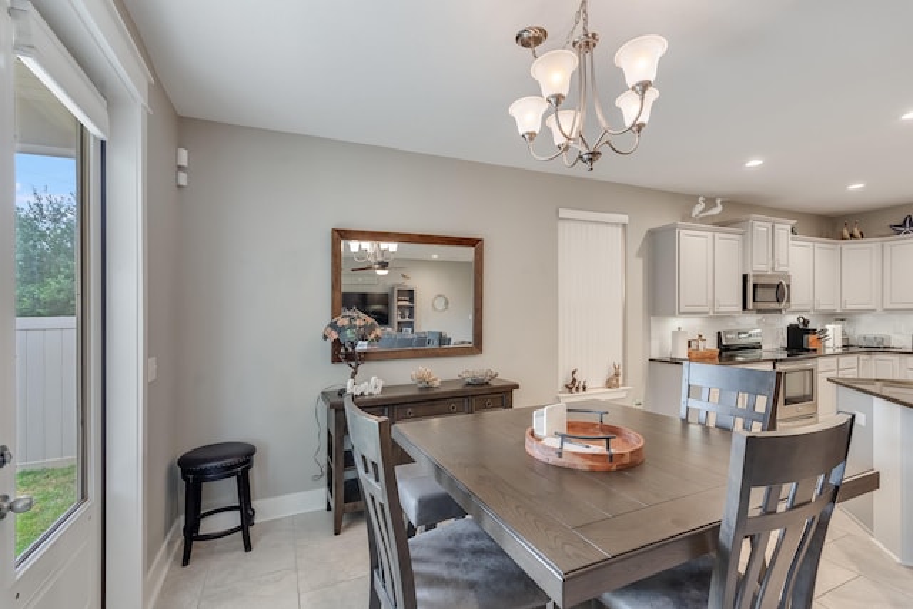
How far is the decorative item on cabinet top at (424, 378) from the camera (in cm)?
314.3
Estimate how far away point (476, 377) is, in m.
3.279
